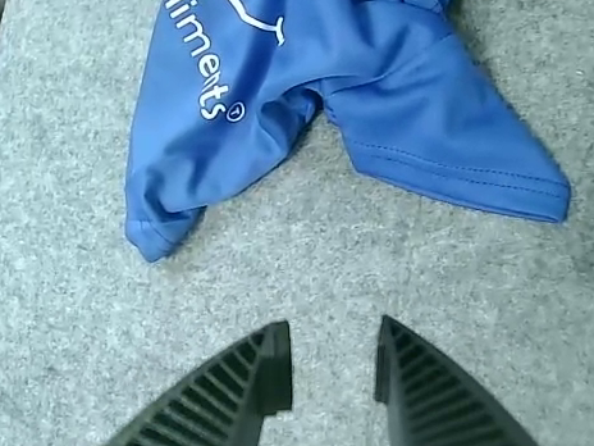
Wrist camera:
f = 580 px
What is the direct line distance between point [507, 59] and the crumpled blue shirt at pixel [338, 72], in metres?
Roughly 0.087 metres in a straight line.
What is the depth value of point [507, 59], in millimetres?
I'd say 285 millimetres.
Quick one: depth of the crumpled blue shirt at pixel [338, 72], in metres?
Its depth is about 0.268 metres.
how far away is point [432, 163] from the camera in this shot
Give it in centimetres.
Depth: 27.7 centimetres.
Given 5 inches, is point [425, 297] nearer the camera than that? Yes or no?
no
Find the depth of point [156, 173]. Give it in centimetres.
Somewhere near 33.2 centimetres.
